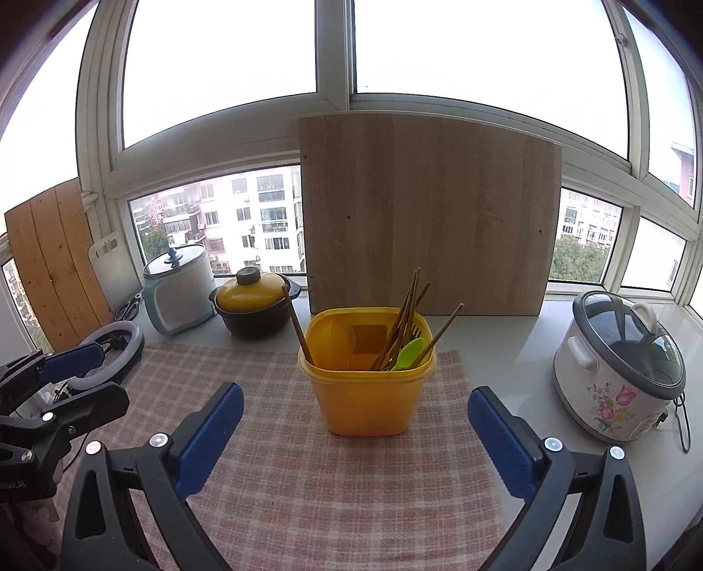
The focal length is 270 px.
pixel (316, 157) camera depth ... 44.7 cm
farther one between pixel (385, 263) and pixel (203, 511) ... pixel (385, 263)
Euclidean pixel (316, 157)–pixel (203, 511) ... 59.2 cm
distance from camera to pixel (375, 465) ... 29.9 cm
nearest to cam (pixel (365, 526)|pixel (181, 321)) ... pixel (365, 526)
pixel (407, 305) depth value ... 32.5 cm
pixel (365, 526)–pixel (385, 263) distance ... 45.2 cm
